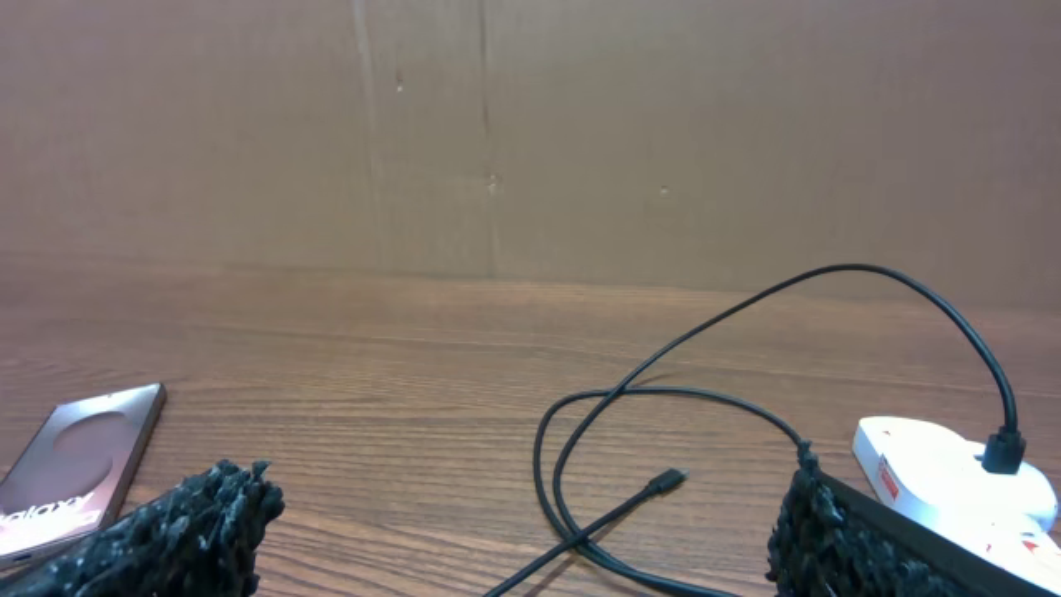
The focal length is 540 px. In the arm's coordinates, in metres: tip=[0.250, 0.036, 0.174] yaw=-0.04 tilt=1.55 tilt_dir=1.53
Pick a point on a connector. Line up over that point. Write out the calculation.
Connector: pixel (1003, 453)
Spot straight below the gripper: below the picture
Error right in the picture ≈ 0.232 m
Error up in the picture ≈ 0.134 m
Picture right, in the arm's axes = (cos(yaw), sin(yaw)) = (cos(-0.04), sin(-0.04)) = (0.999, -0.040)
Picture up, in the arm's axes = (-sin(yaw), cos(yaw)) = (0.040, 0.999)
Move = error right × picture right + error up × picture up = 0.232 × (0.999, -0.040) + 0.134 × (0.040, 0.999) = (0.237, 0.125) m
Goal = tip + move = (0.250, 0.036) + (0.237, 0.125) = (0.487, 0.161) m
Length of the move = √(0.237² + 0.125²) = 0.268 m
Lined up to begin with (within 0.02 m)? 0.268 ≥ 0.02, so no
